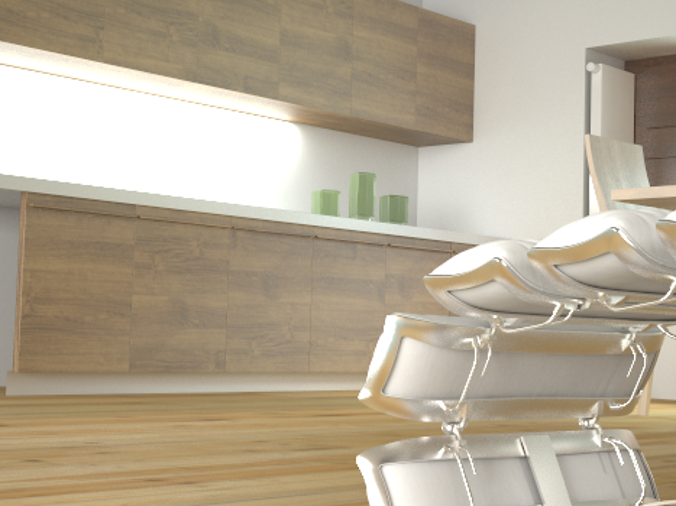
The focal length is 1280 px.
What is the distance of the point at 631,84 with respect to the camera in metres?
6.89

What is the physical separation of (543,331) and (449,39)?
547 centimetres

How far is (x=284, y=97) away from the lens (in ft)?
19.8

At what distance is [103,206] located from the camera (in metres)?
4.91

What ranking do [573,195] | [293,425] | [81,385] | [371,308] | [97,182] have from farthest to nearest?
[573,195]
[371,308]
[97,182]
[81,385]
[293,425]

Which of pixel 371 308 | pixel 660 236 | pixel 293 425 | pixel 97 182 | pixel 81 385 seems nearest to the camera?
pixel 660 236

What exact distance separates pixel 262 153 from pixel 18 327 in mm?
2140

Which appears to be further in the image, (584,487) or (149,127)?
(149,127)

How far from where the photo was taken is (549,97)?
6838mm

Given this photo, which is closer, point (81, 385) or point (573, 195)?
point (81, 385)

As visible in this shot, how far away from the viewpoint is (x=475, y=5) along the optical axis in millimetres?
7198

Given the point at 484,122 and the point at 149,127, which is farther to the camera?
the point at 484,122

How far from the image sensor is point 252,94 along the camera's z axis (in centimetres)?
588

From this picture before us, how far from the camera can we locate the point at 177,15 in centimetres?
554

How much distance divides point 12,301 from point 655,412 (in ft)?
8.68

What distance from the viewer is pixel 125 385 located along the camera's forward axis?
5059mm

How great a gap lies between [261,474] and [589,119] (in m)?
4.67

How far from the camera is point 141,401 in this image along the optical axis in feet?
15.1

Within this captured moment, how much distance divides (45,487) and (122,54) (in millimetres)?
3449

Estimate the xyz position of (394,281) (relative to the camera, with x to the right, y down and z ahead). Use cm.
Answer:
(27, 14, 621)

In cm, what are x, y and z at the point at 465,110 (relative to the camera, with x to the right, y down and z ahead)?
(70, -79, 710)

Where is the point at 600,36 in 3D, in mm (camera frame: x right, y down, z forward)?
(1345, -1114, 6658)

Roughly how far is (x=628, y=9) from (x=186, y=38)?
237 cm
